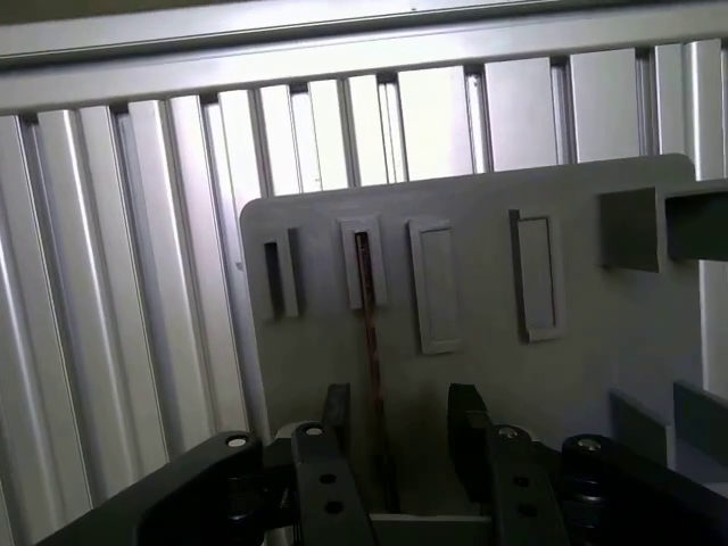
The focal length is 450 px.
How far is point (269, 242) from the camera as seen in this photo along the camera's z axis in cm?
18.5

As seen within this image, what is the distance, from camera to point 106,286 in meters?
0.204

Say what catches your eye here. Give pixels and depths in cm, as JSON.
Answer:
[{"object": "grey tray", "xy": [637, 341], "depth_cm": 20.8}]

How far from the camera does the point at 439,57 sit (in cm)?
19.8

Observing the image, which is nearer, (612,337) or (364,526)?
(364,526)

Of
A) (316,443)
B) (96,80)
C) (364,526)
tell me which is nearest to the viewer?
(364,526)

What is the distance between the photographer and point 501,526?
7.4cm

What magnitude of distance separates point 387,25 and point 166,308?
0.532ft

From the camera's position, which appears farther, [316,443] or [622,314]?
[622,314]

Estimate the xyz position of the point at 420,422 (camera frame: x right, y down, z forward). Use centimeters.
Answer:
(2.6, 6.7, 20.7)

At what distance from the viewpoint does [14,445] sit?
8.24 inches

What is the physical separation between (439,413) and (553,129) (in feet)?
0.459

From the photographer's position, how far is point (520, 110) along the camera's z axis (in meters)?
0.202

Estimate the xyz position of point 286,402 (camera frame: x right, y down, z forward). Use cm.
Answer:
(-3.6, 5.6, 20.4)

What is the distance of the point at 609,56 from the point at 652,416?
0.520 feet

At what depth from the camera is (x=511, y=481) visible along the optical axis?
0.086 m

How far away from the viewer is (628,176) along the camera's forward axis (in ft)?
0.659

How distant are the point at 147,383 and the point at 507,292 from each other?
17.1cm
